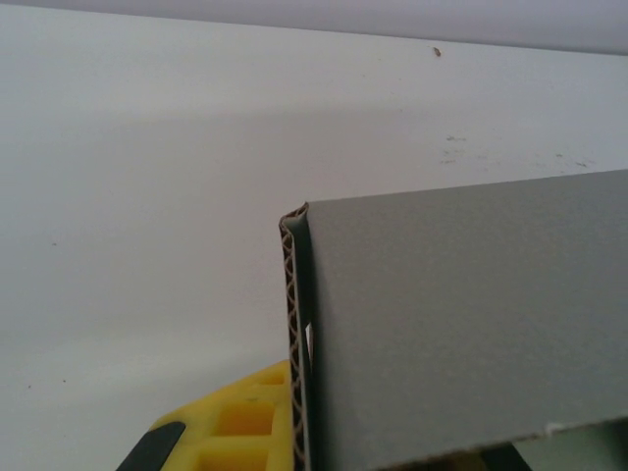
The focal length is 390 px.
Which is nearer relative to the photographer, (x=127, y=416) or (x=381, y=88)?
(x=127, y=416)

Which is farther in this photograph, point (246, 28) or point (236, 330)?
point (246, 28)

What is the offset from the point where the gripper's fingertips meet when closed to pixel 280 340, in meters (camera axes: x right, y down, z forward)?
(-0.021, 0.031, 0.148)

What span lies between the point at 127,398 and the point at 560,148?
441 millimetres

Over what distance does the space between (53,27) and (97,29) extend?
32 millimetres

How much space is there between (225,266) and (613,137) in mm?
448

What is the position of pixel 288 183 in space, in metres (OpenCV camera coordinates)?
(-0.017, -0.039, 0.295)

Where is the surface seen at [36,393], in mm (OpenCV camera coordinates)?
(-143, 83, 199)

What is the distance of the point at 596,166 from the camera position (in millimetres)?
394

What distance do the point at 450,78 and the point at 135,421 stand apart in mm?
410

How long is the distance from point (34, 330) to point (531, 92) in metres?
0.50

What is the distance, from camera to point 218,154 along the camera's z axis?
0.958 ft

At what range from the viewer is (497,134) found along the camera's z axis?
0.38m

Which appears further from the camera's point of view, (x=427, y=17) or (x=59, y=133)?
(x=427, y=17)

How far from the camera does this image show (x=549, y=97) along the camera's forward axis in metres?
0.43

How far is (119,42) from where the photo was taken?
0.32 m

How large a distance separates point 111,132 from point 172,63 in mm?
87

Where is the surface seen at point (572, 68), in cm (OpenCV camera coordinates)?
(32.3, -20.6, 46.9)

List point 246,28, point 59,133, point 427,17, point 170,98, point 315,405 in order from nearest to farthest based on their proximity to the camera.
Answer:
point 315,405
point 59,133
point 170,98
point 246,28
point 427,17

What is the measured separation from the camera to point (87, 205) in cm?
25.1

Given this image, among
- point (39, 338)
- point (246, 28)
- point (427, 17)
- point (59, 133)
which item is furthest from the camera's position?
point (427, 17)

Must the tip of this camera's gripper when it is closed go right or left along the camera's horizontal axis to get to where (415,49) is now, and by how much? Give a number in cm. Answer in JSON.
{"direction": "right", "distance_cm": 11.1}

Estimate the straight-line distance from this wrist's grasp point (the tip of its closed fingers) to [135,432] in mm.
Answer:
160

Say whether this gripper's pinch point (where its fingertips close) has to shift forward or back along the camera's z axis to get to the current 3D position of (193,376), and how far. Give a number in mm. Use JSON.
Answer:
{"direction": "forward", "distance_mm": 127}

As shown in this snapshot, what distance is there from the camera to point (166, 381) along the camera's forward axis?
216 millimetres

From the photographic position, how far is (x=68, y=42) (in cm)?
30.6

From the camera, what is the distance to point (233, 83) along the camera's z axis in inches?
12.88
